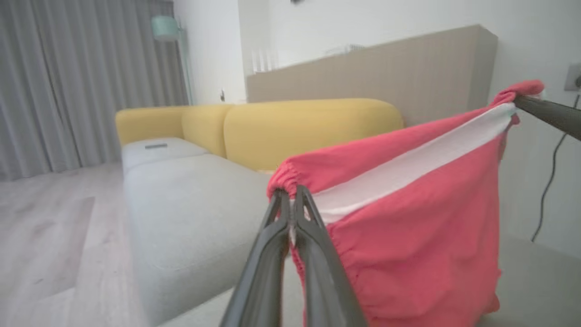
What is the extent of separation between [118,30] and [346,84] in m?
3.301

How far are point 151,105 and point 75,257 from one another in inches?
105.51

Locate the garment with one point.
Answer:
[408,227]

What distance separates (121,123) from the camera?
227.9 centimetres

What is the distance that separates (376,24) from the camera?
1.139m

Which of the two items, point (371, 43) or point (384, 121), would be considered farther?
point (371, 43)

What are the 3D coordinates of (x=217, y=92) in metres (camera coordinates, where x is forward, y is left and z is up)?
(2.354, 0.782, 0.865)

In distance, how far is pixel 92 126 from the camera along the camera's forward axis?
2778mm

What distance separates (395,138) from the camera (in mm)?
149

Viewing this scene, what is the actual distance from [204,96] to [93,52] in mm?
1489

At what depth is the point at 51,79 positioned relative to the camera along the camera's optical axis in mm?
2437

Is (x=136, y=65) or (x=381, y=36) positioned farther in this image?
(x=136, y=65)

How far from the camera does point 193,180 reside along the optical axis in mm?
947

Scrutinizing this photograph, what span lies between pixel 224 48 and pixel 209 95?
0.714 meters

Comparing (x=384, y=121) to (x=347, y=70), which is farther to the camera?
(x=347, y=70)

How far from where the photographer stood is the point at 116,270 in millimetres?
956

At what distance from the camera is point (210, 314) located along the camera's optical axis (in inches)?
13.37

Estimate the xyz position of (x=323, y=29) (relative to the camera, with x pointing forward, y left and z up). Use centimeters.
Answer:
(141.5, -21.6, 93.3)
